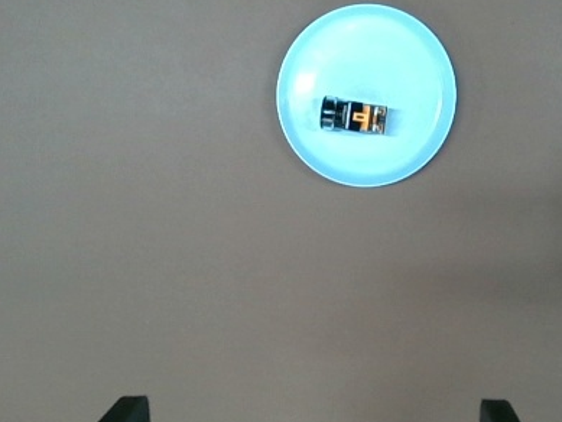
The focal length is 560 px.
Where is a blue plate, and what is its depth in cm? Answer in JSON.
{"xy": [372, 54], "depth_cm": 58.2}
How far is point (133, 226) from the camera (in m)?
0.624
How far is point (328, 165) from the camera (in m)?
0.600
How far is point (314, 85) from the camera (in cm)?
58.8
